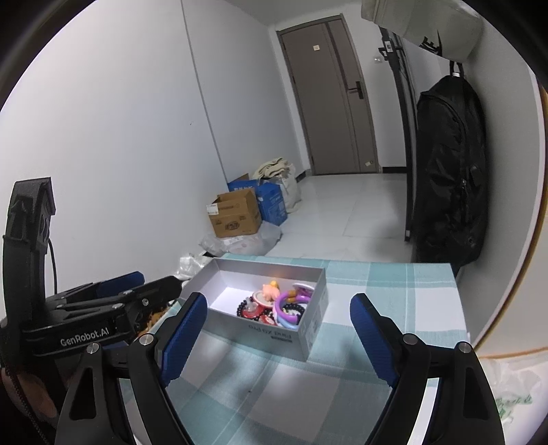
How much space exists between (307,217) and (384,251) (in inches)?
26.84

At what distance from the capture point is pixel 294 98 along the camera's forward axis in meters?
2.100

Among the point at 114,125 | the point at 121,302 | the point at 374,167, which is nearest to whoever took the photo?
the point at 121,302

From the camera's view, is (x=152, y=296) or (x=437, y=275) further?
(x=437, y=275)

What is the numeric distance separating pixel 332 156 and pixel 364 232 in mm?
1489

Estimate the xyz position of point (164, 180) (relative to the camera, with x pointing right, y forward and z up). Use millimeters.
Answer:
(-613, 976, 303)

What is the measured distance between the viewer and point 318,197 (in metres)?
1.856

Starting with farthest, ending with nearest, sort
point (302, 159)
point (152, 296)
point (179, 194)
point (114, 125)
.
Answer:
point (302, 159), point (179, 194), point (114, 125), point (152, 296)

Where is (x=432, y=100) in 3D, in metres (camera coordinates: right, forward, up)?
(0.305, 0.271, 0.275)

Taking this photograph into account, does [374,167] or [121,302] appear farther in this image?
[374,167]

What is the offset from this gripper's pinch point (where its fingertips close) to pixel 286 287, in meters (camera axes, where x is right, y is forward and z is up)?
(0.008, 0.161, -0.032)

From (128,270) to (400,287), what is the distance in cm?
106.8

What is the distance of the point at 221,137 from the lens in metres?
1.309

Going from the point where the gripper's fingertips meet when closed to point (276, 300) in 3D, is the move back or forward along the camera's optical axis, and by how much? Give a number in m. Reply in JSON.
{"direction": "forward", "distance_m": 0.130}

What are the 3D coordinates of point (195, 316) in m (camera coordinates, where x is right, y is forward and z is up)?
(-0.042, 0.093, -0.039)

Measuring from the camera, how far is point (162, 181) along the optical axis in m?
0.966

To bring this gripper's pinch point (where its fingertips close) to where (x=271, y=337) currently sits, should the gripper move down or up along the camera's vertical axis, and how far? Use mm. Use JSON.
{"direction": "down", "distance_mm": 64}

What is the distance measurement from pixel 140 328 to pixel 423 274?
3.771ft

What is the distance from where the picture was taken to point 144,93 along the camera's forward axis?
746 millimetres

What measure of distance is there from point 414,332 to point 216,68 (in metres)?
1.777

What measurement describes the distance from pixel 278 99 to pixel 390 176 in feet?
4.847

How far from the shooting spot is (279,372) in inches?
7.82

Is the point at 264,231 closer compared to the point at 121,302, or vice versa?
the point at 121,302

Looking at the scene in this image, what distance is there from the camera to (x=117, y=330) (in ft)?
0.266

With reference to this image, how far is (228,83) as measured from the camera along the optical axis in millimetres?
1280

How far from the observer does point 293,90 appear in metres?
2.049

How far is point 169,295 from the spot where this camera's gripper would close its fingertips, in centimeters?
8.5
